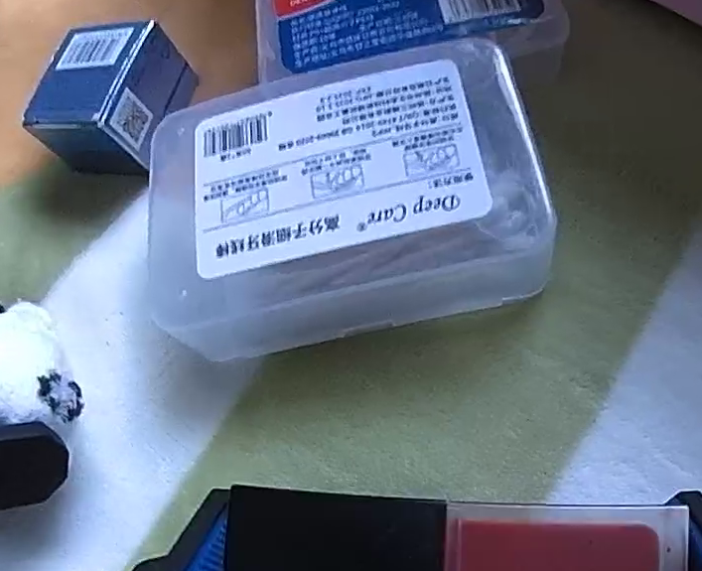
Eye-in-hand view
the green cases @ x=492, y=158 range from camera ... Not in view.
the point at x=449, y=147 to the point at x=461, y=376 dist ... 0.049 meters.
floss cases in view ... True.
